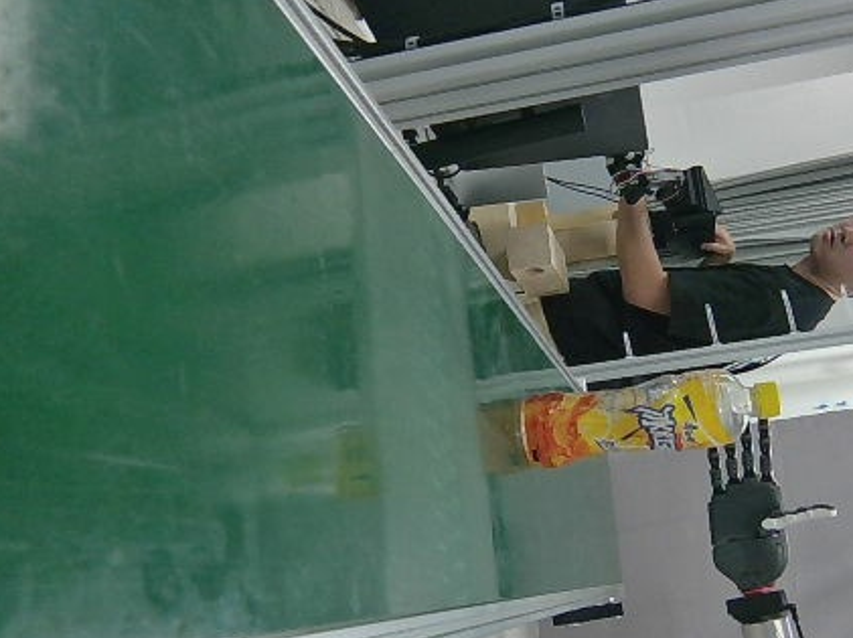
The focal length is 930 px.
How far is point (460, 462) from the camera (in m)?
0.56
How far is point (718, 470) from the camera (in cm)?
144.0
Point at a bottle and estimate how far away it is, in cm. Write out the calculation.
Location: (618, 416)
Opposite edges: (646, 383), (654, 448)
Size in pixels = √((654 − 646)² + (448 − 383)²) = 65 px
Physical size ≈ 5.9 cm
Distance from the camera = focal length × physical size ÷ size in pixels = 930 × 5.9 ÷ 65 = 84.4 cm
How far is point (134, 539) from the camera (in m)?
0.22
